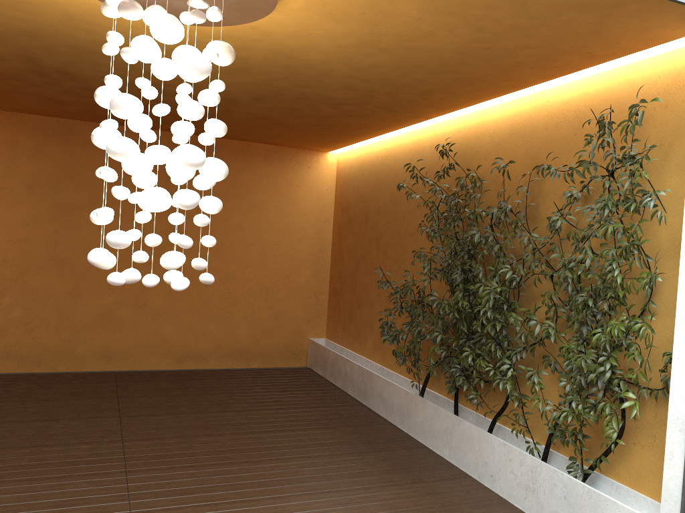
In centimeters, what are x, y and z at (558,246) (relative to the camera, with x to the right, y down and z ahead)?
(146, -7, 401)

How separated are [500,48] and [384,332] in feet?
9.66

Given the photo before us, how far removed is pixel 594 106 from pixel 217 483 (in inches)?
144

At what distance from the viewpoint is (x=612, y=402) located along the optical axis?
3.51 m

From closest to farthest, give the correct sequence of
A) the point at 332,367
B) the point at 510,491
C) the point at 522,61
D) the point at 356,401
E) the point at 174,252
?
the point at 174,252
the point at 522,61
the point at 510,491
the point at 356,401
the point at 332,367

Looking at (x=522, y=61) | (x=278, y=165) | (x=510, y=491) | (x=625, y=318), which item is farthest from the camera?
(x=278, y=165)

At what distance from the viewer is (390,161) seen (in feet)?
22.1

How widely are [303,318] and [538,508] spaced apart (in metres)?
4.73

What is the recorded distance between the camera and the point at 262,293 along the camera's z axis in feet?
26.1

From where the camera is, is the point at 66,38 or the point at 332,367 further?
the point at 332,367

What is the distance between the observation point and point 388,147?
6.81 metres

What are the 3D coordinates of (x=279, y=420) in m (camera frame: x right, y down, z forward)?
(-0.60, 1.58, 5.70)

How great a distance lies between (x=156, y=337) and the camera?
7.47 m

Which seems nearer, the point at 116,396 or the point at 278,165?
the point at 116,396

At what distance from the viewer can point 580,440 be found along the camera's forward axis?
369cm

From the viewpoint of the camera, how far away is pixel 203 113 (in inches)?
104

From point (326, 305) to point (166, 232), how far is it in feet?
7.83

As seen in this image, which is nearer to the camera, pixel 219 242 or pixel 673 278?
pixel 673 278

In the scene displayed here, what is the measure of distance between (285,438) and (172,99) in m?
3.29

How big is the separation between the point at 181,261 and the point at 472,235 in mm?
2712

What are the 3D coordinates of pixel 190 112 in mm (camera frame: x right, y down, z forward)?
(-662, -630, 2594)

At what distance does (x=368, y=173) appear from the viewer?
729cm

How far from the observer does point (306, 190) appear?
26.7 feet
